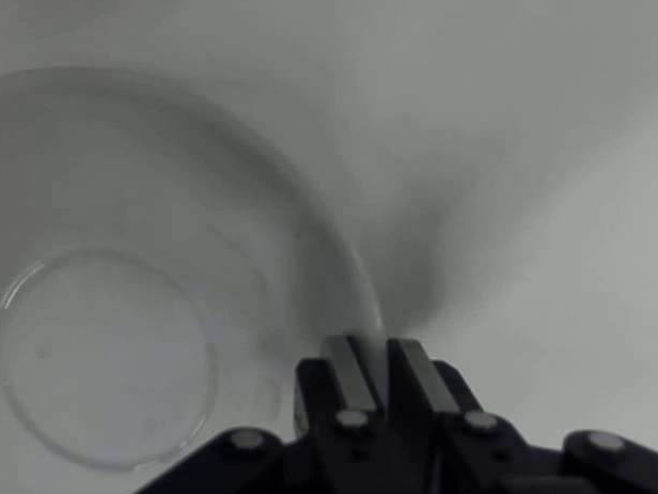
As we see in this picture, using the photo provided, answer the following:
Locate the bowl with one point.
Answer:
(91, 333)

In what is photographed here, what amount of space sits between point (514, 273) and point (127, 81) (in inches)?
3.99

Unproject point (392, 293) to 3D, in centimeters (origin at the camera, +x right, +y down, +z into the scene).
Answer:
(1.5, 1.1, 17.8)

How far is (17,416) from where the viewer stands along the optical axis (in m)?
0.196

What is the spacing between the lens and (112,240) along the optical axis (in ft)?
0.603

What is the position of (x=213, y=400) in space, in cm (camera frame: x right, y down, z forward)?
(-3.1, 4.1, 19.0)

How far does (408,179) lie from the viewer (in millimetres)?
172

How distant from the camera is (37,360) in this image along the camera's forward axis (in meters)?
0.192

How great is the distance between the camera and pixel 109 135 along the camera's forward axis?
0.584 feet

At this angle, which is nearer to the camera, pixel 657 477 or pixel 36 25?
pixel 657 477

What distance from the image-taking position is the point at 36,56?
17.7cm

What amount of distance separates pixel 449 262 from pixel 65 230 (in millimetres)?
97

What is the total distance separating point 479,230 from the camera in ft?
0.567

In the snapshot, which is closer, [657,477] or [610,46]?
[657,477]

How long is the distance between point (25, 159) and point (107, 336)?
0.051 meters

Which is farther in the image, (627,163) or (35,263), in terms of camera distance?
(35,263)

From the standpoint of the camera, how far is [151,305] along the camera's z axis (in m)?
0.187

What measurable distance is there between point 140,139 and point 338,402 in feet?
0.275
